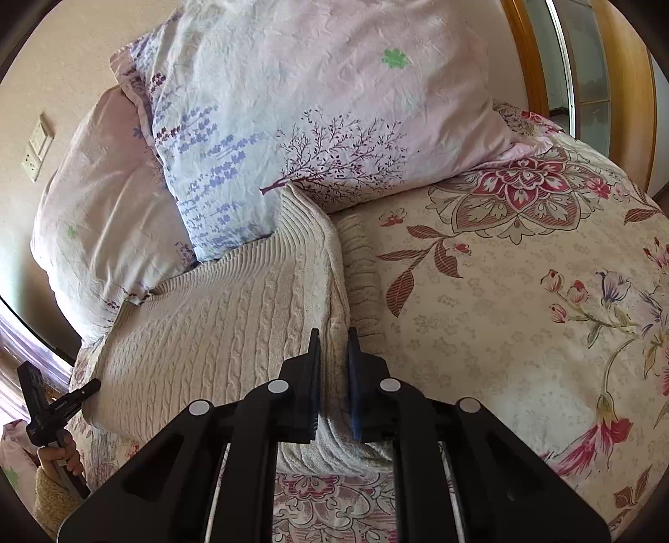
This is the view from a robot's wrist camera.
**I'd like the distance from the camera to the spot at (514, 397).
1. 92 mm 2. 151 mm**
1

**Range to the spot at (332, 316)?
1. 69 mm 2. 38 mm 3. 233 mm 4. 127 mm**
4

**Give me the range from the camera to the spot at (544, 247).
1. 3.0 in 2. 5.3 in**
2

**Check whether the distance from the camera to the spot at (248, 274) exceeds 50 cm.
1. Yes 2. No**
2

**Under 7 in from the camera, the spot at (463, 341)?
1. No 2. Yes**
2

